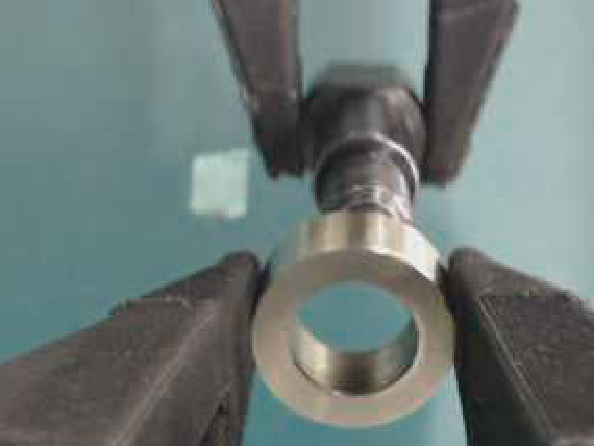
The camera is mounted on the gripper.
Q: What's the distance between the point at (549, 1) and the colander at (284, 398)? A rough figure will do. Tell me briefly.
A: The camera can't see the colander from here.
